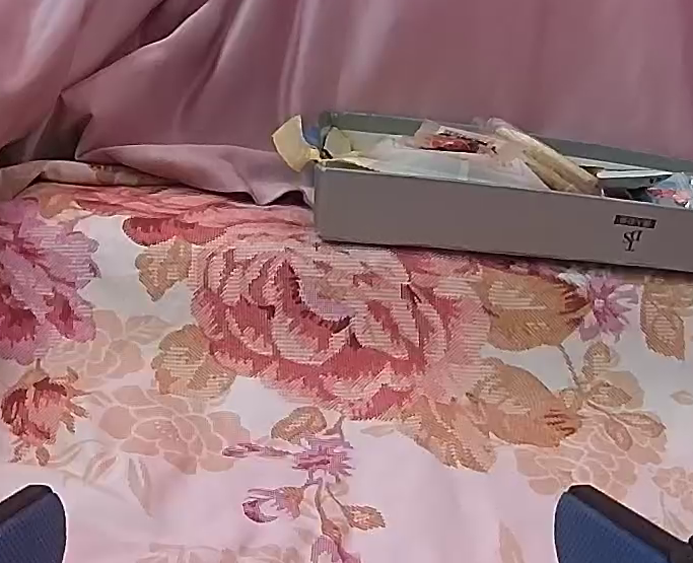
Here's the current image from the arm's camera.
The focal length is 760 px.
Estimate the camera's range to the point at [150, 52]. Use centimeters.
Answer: Approx. 48.1 centimetres
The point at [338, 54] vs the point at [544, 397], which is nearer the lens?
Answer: The point at [544, 397]
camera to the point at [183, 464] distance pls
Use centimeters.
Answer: Approx. 29.9 centimetres
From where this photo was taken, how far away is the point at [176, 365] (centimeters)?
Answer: Approx. 35.4 centimetres
